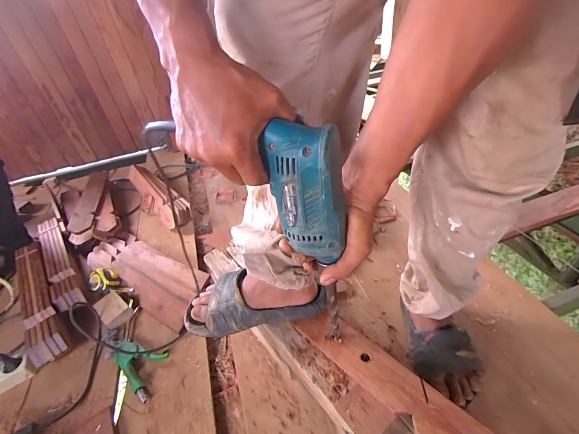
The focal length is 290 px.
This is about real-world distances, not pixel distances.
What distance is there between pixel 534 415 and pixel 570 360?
14.3cm

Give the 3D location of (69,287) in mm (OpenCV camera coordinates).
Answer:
(-562, 180, 750)

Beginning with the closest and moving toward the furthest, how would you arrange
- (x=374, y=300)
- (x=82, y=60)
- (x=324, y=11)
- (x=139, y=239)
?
(x=324, y=11) → (x=374, y=300) → (x=139, y=239) → (x=82, y=60)

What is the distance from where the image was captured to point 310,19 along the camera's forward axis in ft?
1.10

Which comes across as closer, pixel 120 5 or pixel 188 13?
pixel 188 13

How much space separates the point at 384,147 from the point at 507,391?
21.63 inches

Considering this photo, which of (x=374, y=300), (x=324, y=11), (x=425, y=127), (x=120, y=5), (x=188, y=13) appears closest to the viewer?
(x=188, y=13)

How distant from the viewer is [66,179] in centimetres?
129.8

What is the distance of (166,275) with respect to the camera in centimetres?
79.1

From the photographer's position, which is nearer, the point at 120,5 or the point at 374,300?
the point at 374,300

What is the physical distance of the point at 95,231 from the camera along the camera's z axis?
932mm

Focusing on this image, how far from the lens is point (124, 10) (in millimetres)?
1134

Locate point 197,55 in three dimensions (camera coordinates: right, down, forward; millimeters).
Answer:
(-78, -136, 248)

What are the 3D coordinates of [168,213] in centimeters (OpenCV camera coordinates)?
(-41.0, -1.1, 100.1)

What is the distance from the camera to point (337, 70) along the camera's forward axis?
1.294 feet

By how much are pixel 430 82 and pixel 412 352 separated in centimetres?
54.0

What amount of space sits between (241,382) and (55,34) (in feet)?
4.77

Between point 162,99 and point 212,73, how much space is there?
4.197 feet

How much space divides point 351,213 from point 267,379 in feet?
1.46

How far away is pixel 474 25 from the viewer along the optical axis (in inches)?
8.70

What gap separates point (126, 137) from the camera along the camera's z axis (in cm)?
143.3

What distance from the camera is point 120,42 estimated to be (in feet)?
4.06

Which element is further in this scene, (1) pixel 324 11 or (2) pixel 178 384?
(2) pixel 178 384
